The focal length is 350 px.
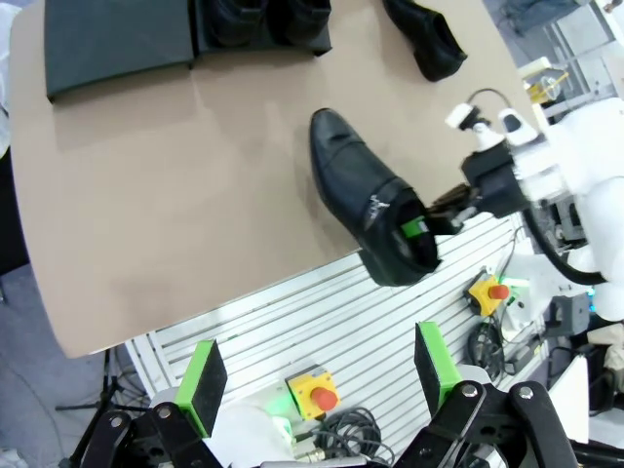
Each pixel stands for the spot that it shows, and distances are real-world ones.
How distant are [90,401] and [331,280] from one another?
1.133 metres

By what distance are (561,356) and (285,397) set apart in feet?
8.840

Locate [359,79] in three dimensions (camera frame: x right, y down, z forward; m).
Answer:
(0.079, -0.296, 0.600)

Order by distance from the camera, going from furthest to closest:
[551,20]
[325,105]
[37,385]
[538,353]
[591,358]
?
1. [551,20]
2. [591,358]
3. [37,385]
4. [538,353]
5. [325,105]

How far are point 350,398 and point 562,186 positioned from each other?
0.566 meters

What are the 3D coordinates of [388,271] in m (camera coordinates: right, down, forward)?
(0.095, 0.041, 0.460)

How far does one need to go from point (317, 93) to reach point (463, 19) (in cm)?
56.4

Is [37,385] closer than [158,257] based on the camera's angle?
No

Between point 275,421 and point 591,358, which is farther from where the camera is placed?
point 591,358

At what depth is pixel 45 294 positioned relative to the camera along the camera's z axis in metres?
0.373

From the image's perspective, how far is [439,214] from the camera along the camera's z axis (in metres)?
0.425

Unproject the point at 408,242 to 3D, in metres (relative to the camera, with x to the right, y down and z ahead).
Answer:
(0.119, 0.002, 0.450)

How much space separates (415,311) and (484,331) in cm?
22.7

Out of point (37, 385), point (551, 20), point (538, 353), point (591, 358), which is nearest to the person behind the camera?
point (538, 353)

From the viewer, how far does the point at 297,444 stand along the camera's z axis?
583 mm

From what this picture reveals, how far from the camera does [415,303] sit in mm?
771

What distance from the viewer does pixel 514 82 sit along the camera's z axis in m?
0.821

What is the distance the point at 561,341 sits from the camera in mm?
2259

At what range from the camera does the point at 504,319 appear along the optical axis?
2.830ft

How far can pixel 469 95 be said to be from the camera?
0.724 meters

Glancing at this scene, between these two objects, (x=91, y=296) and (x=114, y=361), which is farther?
(x=114, y=361)

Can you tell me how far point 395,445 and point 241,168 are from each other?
27.07 inches

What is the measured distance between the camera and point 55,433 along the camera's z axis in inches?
39.04
